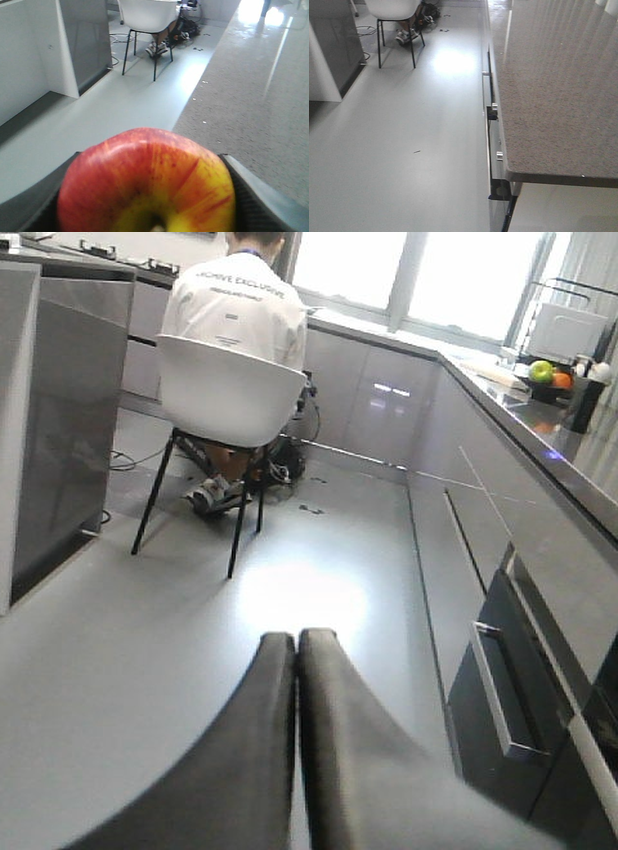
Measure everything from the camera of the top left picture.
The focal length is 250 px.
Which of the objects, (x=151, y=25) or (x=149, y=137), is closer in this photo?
(x=149, y=137)

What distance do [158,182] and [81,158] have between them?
3.0 centimetres

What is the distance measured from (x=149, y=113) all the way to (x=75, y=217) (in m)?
2.007

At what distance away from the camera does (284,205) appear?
0.259 ft

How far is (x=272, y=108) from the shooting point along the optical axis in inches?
30.30

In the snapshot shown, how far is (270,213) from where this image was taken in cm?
7.4

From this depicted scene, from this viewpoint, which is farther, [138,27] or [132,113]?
[138,27]

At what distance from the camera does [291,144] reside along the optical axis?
2.117 feet

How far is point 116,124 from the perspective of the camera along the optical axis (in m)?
1.973

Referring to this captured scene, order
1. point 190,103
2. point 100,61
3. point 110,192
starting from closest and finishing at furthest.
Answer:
point 110,192 < point 190,103 < point 100,61

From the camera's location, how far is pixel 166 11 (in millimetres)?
2235

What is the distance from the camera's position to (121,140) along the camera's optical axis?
3.62 inches

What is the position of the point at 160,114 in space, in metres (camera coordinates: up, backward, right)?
(0.010, -2.087, 0.054)

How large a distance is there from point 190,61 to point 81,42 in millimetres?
1309

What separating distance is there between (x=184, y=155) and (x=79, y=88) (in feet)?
7.441

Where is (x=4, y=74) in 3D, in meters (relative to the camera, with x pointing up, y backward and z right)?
(0.316, -1.841, -1.124)

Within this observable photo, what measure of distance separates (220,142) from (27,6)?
1864mm

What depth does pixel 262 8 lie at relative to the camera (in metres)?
1.543

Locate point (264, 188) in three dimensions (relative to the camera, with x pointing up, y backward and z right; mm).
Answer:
(-26, -90, 40)

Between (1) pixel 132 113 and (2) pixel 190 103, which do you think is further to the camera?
(1) pixel 132 113

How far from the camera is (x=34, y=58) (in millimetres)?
2073

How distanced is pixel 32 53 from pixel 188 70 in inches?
61.12

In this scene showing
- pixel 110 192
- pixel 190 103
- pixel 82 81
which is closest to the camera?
pixel 110 192
